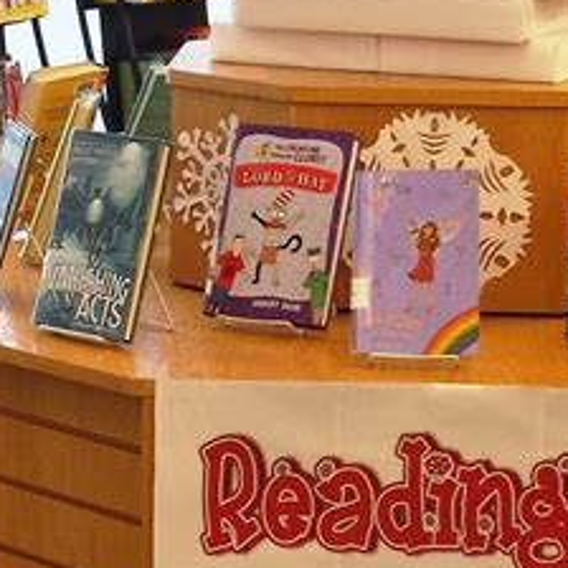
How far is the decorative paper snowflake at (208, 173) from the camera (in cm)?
300.6
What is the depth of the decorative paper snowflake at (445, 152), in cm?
288.1
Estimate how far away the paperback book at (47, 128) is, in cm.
311.9
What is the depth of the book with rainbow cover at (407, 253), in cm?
266.0
